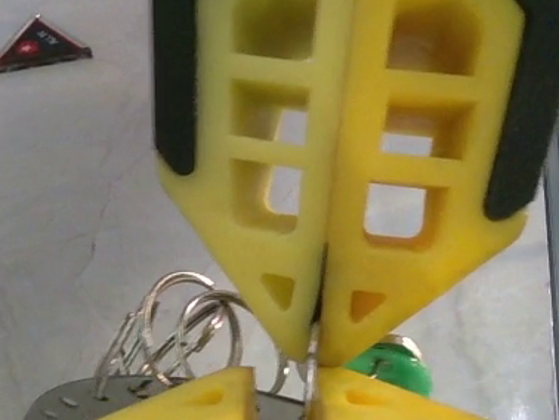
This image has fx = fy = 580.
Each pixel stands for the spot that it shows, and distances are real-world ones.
> Checking: how far is the spot at column 216, row 333 from the spot at column 352, row 311?
0.199 m.
> Tell me how far into the scene the spot at column 352, row 311 sits, measured from the camera.
0.086 m.
> Does the camera see the spot at column 552, row 191 from a shorter distance than the spot at column 290, row 320? Answer yes or no.
No.
